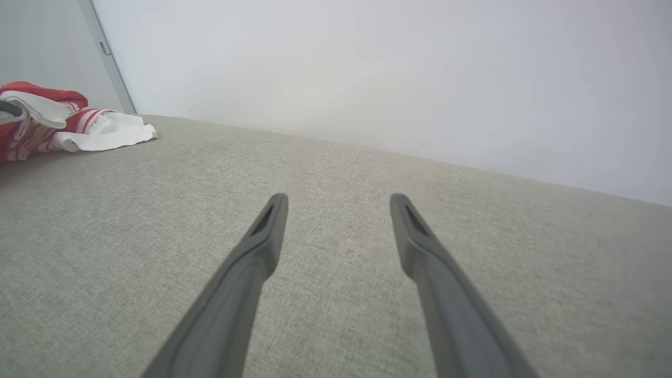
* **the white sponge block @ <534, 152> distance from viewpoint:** not found
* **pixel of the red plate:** no red plate in this image
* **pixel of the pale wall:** <368, 67>
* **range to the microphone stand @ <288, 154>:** not in view
